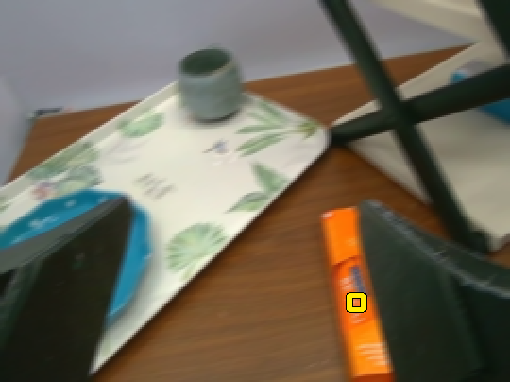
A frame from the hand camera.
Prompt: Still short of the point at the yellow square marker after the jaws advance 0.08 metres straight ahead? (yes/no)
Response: no

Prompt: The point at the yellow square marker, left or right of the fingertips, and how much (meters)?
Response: 0.090 right

